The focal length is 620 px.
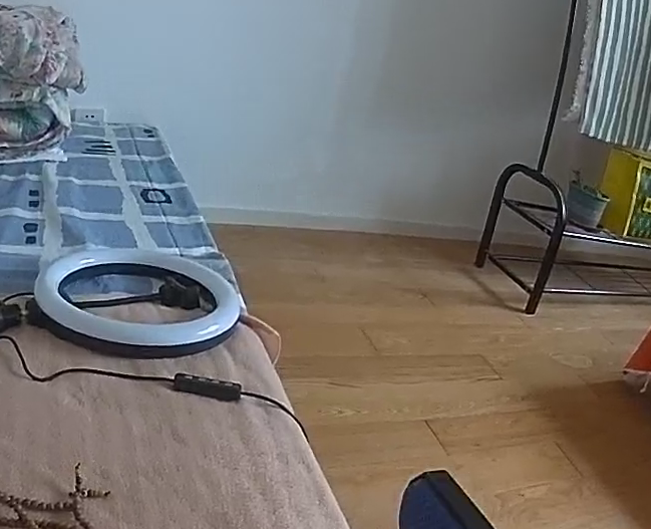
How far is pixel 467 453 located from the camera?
116.4cm

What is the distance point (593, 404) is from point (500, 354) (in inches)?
11.25

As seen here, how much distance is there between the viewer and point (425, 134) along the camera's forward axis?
6.842ft

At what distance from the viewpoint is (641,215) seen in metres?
1.98

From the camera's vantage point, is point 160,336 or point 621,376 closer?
point 160,336

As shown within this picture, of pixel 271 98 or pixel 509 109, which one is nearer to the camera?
pixel 271 98

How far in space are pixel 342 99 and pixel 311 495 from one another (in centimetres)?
157.4

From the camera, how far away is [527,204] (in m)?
2.03

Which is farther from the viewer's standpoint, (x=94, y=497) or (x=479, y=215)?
(x=479, y=215)

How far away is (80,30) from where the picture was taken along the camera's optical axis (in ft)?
5.05

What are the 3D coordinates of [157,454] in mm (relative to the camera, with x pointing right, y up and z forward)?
(-143, -168, 513)

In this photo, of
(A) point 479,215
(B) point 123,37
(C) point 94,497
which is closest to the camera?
(C) point 94,497

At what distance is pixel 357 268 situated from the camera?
6.135 ft

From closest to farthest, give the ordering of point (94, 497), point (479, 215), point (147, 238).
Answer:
point (94, 497)
point (147, 238)
point (479, 215)

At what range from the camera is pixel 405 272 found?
1.92 metres

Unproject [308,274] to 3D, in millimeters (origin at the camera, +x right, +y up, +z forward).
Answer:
(-48, -28, 1747)

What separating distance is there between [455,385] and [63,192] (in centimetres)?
93.8

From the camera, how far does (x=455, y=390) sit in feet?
4.46

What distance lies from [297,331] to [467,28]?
1.23m

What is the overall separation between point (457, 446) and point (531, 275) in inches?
40.30

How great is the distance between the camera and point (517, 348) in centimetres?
161.5

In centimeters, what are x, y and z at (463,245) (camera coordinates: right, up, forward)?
(52.4, 7.2, 228.1)

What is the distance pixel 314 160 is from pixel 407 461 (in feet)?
3.72
